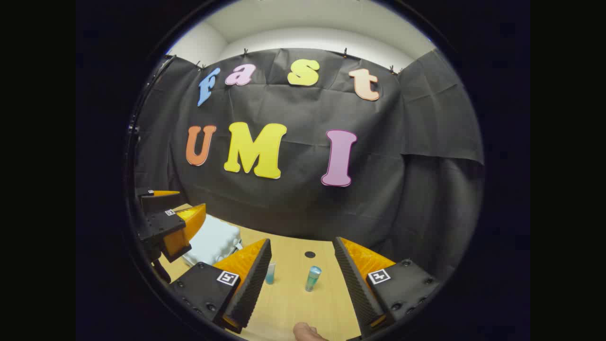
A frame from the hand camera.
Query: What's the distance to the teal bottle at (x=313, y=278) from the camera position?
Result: The teal bottle at (x=313, y=278) sits about 42.3cm away.
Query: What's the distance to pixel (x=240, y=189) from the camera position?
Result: Pixel (x=240, y=189) sits about 81.3cm away.
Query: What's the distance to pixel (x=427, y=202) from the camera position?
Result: Pixel (x=427, y=202) sits about 62.5cm away.
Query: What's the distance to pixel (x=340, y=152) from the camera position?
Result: Pixel (x=340, y=152) sits about 74.6cm away.
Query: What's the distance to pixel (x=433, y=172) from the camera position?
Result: Pixel (x=433, y=172) sits about 60.3cm away.
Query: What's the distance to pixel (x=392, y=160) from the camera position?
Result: Pixel (x=392, y=160) sits about 76.6cm away.
